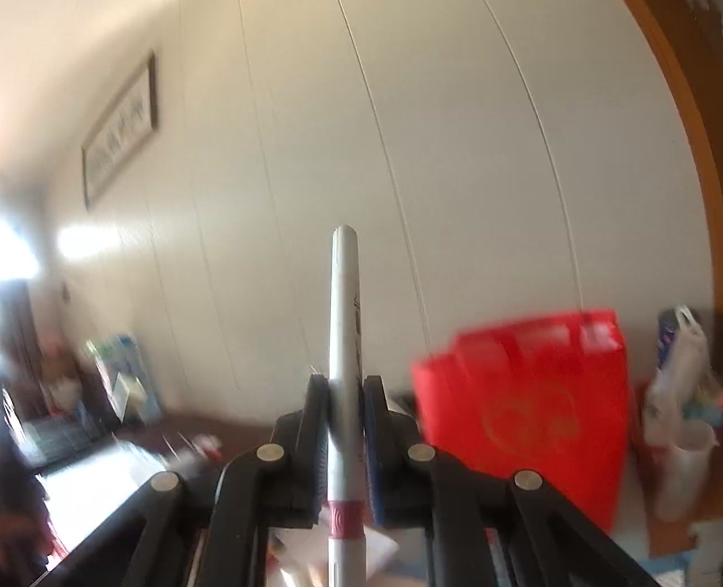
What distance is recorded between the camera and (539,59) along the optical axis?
2.030ft

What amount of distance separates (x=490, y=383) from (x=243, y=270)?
975mm

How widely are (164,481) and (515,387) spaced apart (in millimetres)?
353

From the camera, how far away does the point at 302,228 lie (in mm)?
1004

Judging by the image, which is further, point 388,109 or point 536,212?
point 388,109

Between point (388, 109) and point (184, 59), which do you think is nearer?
point (388, 109)

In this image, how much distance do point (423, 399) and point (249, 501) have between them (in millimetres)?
377

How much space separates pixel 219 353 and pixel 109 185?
1.30m

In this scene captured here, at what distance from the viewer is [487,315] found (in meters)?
0.80

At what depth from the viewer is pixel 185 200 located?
1241mm

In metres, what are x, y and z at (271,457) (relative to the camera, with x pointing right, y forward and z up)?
(-0.022, 0.077, -0.041)

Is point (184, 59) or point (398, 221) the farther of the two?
point (184, 59)

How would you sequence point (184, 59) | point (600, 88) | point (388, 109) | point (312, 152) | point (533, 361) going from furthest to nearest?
point (184, 59)
point (312, 152)
point (388, 109)
point (600, 88)
point (533, 361)

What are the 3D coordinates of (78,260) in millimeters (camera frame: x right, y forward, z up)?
(-2155, 2022, 256)

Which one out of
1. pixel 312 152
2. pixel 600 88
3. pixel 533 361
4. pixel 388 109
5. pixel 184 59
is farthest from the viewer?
pixel 184 59

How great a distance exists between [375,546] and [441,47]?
1072 millimetres

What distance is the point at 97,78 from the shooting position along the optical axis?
5.305 ft

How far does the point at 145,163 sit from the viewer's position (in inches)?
53.64

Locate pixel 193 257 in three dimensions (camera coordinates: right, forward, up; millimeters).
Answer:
(-663, 1270, 142)

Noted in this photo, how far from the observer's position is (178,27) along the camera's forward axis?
115.3cm

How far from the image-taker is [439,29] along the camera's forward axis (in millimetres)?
708

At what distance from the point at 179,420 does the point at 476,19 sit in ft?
6.00

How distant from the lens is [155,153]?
51.63 inches
